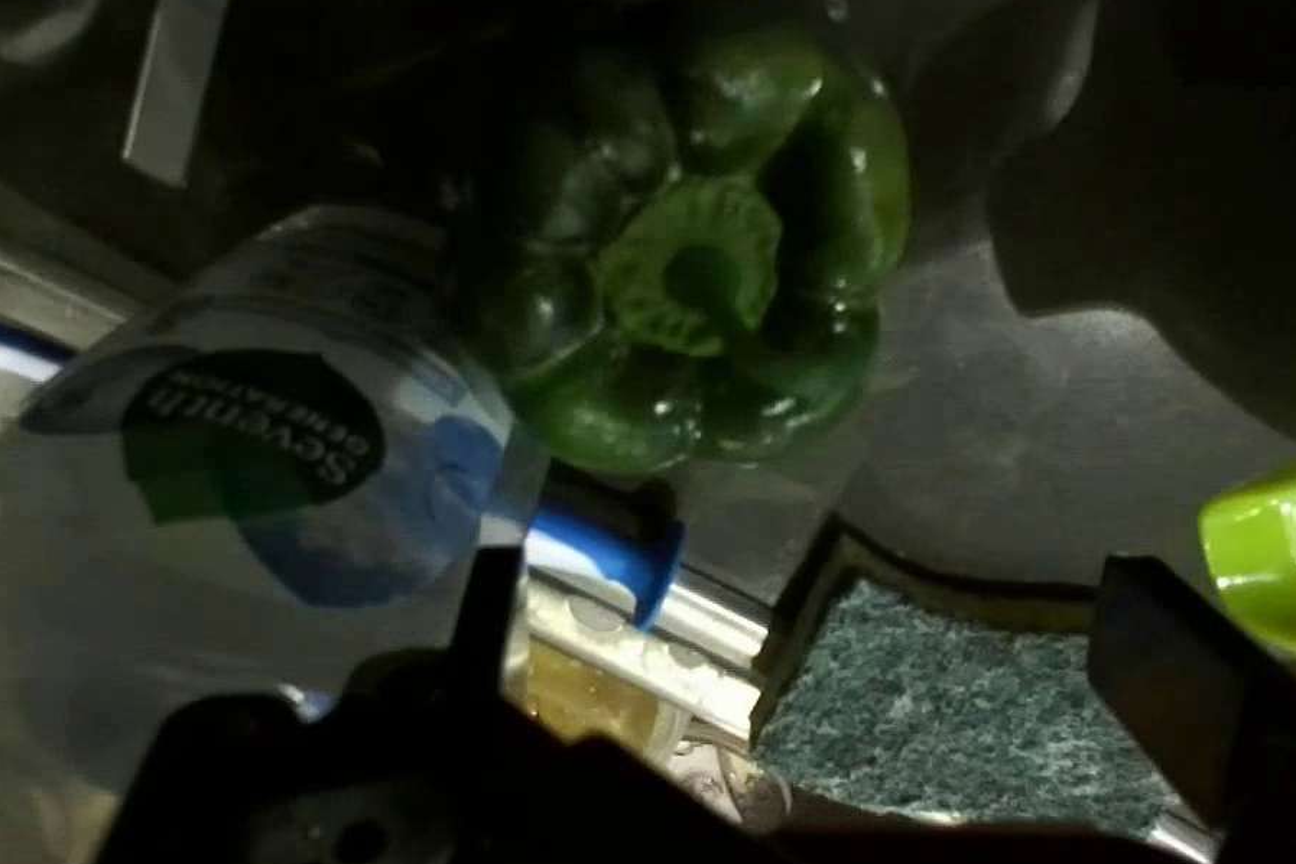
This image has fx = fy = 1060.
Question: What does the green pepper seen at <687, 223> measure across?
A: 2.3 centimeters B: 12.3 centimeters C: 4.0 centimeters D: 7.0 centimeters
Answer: D

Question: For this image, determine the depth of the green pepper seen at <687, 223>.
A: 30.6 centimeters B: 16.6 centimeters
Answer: B

